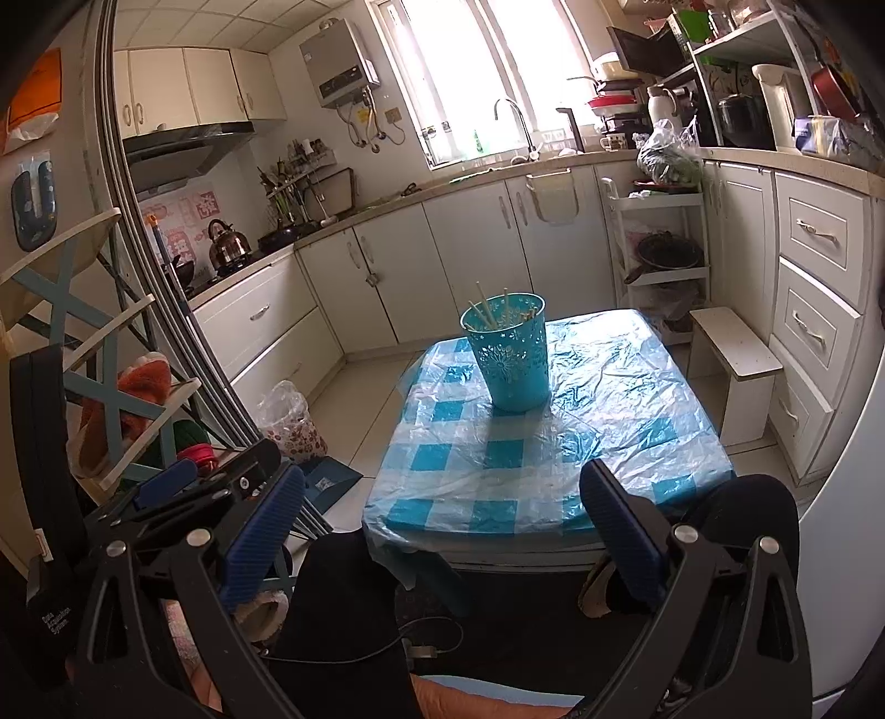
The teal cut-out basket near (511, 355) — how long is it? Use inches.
7.6
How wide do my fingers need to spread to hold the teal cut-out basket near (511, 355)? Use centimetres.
10.8
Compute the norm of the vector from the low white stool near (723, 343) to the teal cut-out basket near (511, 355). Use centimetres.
73.2
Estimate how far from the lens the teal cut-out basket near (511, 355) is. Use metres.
0.475
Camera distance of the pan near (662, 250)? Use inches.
41.2
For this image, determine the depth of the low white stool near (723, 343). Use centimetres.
70.8
